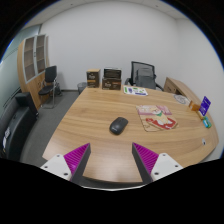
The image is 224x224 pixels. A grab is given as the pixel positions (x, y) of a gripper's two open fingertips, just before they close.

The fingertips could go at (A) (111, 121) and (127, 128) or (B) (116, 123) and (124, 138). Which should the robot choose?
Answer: A

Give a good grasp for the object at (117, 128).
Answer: [[113, 120], [124, 132]]

